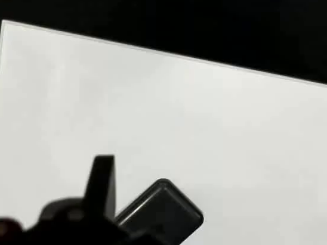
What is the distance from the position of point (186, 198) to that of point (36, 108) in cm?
22.3

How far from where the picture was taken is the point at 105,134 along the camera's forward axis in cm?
54.4

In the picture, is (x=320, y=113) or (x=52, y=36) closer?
(x=52, y=36)

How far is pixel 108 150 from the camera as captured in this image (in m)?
0.55

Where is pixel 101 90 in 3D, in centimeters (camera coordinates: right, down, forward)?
(-7.5, -3.9, 52.7)

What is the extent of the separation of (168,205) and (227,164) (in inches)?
3.69

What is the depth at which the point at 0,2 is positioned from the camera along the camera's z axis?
1.22 metres

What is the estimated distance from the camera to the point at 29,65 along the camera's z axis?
0.51m

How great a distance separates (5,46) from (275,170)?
374 mm

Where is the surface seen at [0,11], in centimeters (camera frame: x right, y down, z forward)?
(-46.2, -31.5, 122.9)

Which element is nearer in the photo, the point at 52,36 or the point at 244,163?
the point at 52,36

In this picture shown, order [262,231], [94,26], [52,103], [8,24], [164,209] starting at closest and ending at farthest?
[8,24]
[52,103]
[164,209]
[262,231]
[94,26]

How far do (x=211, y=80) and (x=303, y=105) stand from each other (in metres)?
0.12

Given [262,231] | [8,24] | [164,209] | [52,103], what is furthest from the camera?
[262,231]

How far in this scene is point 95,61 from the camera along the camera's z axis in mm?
517

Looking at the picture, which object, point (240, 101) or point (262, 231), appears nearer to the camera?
point (240, 101)

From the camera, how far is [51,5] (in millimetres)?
1236

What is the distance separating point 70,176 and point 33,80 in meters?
0.13

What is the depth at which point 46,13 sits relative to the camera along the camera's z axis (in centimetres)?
124.1

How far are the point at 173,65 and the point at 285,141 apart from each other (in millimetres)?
179

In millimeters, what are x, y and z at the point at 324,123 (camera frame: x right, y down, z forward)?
(207, 2, 571)

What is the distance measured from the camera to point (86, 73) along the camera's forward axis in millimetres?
519

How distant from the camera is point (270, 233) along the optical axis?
0.61 metres
